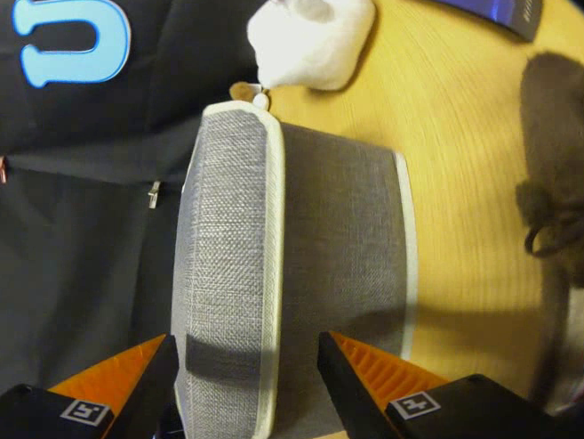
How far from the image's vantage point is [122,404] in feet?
0.215

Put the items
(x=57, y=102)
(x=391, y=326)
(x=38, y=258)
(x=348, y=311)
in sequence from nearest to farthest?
(x=348, y=311) → (x=391, y=326) → (x=57, y=102) → (x=38, y=258)

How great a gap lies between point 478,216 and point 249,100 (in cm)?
53.1

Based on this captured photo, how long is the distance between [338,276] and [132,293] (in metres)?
0.923

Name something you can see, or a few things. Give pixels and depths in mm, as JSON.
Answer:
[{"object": "wooden table", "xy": [464, 158], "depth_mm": 192}, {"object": "grey fabric storage box", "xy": [348, 237], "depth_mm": 191}, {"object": "white fluffy shoe", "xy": [312, 32], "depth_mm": 241}, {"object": "black cloth wall", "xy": [46, 246], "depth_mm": 767}]

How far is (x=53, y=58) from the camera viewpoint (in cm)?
40.7

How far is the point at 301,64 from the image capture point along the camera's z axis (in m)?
0.273

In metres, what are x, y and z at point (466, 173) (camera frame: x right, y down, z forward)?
(0.134, -0.039, 0.191)

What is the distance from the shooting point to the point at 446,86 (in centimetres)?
20.2

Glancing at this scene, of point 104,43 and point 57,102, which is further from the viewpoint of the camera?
point 57,102

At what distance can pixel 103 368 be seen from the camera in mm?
88

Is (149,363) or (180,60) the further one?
(180,60)

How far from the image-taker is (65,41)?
373 millimetres

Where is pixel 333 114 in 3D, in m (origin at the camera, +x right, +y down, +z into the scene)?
(0.059, -0.159, 0.364)

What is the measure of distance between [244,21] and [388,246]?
555 millimetres

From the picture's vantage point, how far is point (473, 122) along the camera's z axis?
0.596 ft

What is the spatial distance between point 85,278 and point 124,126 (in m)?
0.608

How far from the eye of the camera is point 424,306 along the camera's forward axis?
208 millimetres
